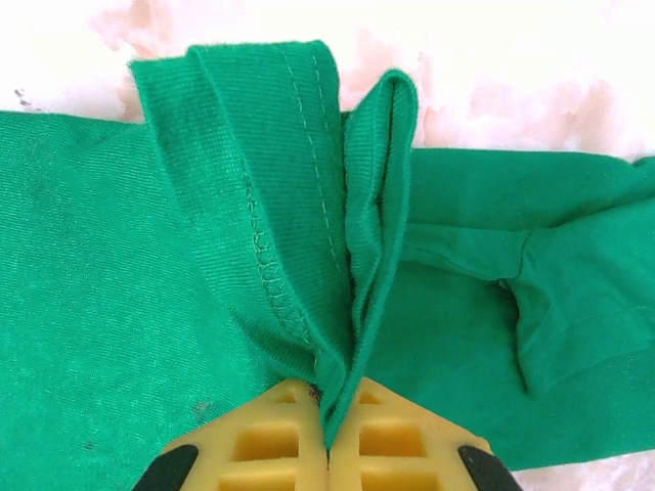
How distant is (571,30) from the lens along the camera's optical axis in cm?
19.3

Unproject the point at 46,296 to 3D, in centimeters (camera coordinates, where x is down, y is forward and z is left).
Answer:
(1.6, 13.8, 9.7)

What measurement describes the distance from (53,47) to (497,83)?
0.592 feet

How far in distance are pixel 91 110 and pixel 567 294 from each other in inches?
8.79

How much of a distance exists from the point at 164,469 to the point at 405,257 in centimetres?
13.3

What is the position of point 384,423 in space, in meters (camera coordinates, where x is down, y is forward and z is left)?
(0.031, 0.071, -0.010)

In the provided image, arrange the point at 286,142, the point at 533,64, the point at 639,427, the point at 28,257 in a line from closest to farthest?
the point at 286,142
the point at 28,257
the point at 533,64
the point at 639,427

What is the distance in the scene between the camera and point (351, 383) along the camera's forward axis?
71 mm

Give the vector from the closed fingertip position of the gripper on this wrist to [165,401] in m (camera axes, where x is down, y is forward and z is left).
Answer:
(0.023, 0.059, 0.063)

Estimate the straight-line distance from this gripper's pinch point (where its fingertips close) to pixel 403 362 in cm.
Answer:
10.3

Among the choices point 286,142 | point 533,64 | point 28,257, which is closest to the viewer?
point 286,142

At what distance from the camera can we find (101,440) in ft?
0.502

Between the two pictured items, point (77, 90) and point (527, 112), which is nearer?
point (77, 90)

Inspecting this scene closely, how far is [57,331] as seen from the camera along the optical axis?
142 mm

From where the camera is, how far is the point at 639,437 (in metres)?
0.230

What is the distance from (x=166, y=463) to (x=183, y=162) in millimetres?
47

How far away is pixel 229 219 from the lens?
0.230 ft

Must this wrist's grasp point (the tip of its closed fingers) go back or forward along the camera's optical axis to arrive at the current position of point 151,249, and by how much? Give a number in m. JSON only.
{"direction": "forward", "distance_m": 0.044}

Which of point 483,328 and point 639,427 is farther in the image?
point 639,427

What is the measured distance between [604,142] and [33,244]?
26.5 centimetres

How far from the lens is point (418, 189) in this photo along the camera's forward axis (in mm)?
179

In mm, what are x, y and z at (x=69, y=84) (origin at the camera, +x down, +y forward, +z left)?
(-57, 138, 90)

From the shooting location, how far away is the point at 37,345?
141mm

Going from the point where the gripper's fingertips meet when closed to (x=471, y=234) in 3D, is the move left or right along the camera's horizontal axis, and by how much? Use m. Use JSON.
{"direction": "right", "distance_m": 0.064}

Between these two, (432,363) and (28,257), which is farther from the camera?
(432,363)

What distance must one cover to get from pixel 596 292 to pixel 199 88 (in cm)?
22.0

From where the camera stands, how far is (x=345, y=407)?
2.88 inches
